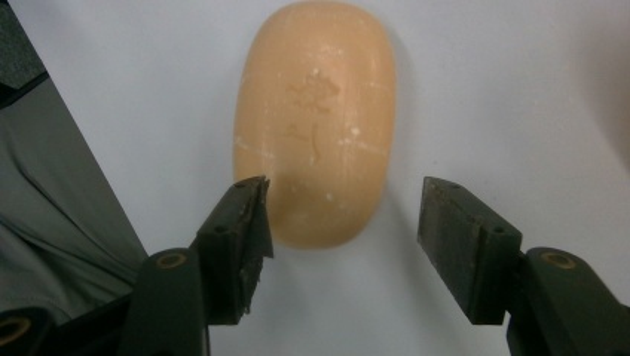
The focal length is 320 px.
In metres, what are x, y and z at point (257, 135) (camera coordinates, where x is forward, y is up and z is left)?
(0.117, 0.015, 0.020)

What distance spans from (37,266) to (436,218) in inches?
9.96

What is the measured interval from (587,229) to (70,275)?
11.27 inches

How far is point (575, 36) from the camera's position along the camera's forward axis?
4.81 inches

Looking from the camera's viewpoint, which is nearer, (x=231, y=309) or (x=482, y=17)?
(x=231, y=309)

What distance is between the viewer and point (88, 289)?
0.214 m

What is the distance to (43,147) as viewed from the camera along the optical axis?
8.24 inches

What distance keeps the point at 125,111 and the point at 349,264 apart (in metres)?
0.119

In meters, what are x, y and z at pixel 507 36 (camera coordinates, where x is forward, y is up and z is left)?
(0.125, 0.055, -0.075)

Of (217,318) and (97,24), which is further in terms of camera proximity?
(97,24)

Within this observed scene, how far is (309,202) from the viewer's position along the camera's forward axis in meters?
0.113

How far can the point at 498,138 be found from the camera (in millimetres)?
126

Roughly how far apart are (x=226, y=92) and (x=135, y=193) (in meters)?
0.061

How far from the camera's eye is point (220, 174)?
140mm

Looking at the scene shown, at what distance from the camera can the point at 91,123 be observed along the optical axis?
0.478 feet

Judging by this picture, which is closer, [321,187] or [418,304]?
[321,187]

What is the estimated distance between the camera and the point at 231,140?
139 millimetres
